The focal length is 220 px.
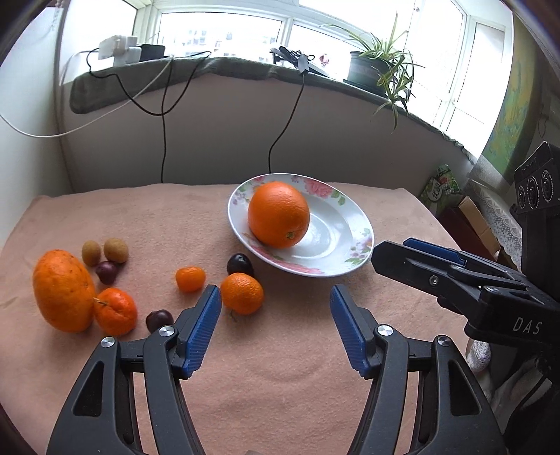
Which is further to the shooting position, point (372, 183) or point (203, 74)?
point (372, 183)

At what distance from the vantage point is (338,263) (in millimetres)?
216

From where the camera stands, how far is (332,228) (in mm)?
279

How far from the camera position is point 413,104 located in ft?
4.12

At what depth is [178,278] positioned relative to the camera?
0.567 ft

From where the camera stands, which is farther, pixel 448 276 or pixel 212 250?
pixel 212 250

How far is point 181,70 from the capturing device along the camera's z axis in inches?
10.82

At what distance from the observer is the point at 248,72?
1.045ft

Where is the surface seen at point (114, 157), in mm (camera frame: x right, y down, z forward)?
(-339, -158, 339)

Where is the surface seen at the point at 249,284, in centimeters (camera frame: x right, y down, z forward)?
(-2.1, 4.1, 16.7)

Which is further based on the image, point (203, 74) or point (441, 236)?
point (441, 236)

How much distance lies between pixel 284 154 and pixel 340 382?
445 mm

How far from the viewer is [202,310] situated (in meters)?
0.09

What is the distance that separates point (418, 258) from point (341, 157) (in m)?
0.48

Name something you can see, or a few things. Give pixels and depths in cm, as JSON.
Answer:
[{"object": "peach cloth", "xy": [280, 368], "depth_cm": 14.7}]

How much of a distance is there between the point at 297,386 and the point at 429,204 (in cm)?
87.5

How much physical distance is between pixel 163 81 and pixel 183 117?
8.7cm

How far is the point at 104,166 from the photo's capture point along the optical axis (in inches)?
13.40
